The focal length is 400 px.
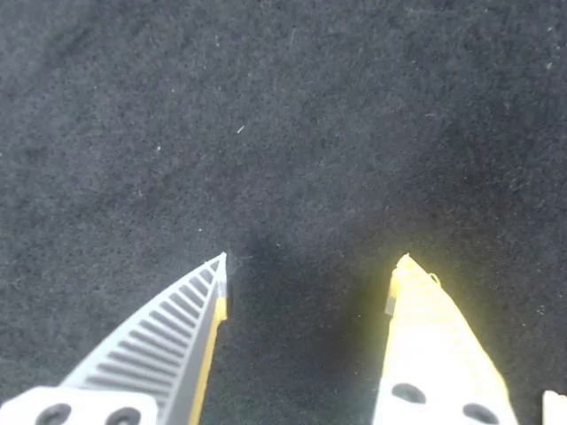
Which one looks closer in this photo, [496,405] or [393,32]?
[496,405]

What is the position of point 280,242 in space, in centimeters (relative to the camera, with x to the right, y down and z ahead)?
(0.2, 1.2, 13.5)

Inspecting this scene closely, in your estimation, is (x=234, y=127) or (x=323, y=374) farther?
(x=323, y=374)

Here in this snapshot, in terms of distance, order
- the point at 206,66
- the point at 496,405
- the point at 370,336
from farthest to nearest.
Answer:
the point at 370,336
the point at 206,66
the point at 496,405

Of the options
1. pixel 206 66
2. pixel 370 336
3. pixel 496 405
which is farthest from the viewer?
pixel 370 336

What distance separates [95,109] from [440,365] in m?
0.114

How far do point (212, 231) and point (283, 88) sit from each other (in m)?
0.051

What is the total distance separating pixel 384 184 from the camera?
132 millimetres

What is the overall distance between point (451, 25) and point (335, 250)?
0.257 ft

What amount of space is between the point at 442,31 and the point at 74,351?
6.20 inches

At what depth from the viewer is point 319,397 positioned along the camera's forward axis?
0.148 m

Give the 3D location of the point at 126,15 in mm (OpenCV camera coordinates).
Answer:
(-42, -55, 117)

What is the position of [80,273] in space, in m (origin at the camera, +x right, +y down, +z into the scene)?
(-0.063, 0.022, 0.132)

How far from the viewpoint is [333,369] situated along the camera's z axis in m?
0.146

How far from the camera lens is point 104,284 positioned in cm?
13.4

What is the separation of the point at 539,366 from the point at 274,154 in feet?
0.421

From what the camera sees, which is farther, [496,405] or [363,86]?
[363,86]

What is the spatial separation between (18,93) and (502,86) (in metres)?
0.148

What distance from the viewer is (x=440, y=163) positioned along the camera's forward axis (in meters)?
0.132

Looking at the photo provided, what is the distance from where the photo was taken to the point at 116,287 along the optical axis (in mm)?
134

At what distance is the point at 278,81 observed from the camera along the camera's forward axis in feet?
0.405

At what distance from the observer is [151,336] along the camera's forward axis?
0.089 meters

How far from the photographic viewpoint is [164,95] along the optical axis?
0.401 ft
